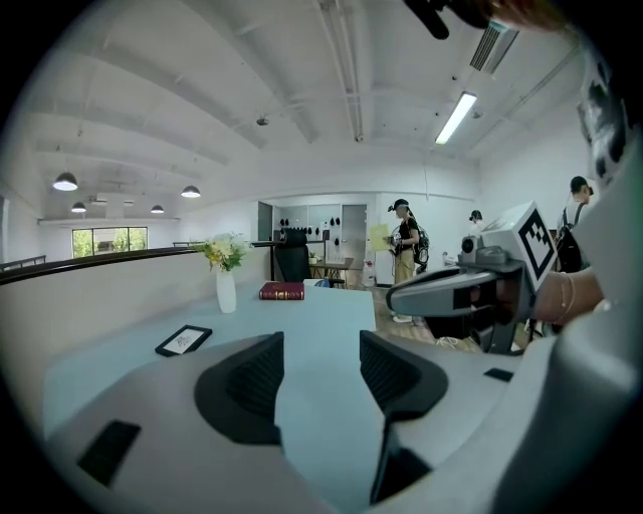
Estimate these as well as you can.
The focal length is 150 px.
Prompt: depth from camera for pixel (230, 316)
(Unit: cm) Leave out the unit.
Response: 51.7

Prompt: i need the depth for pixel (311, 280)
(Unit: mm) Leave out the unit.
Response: 1430

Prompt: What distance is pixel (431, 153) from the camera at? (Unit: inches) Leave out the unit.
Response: 101.5

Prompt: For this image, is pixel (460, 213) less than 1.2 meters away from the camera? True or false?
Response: False.

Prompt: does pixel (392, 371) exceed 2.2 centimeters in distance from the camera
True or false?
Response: True.

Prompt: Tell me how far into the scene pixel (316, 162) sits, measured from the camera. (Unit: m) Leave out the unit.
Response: 3.247

